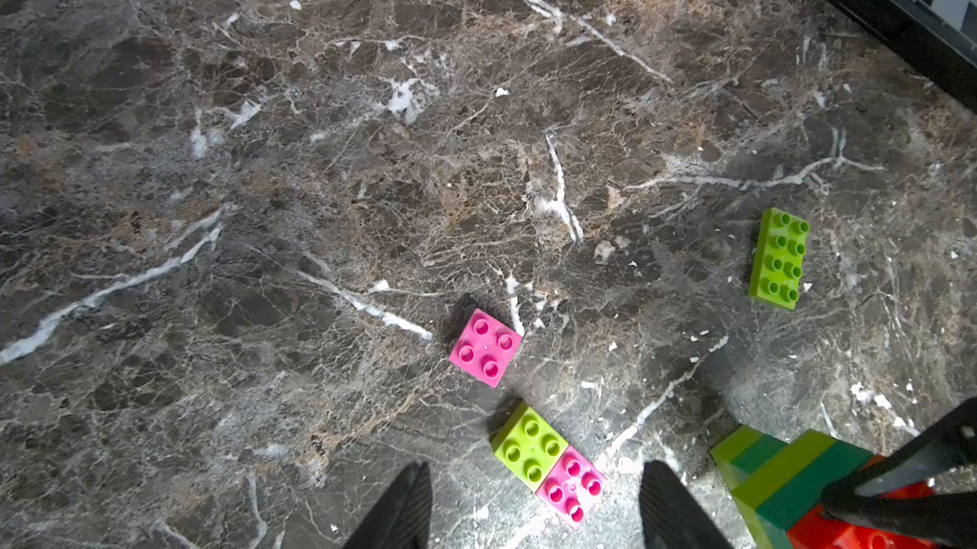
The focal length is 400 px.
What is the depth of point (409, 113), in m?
0.254
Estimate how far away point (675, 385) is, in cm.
26.9
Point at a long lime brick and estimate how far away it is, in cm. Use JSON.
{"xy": [804, 450], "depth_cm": 22.5}
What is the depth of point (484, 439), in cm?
23.9
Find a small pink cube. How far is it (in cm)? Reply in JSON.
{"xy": [485, 349], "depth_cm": 22.7}
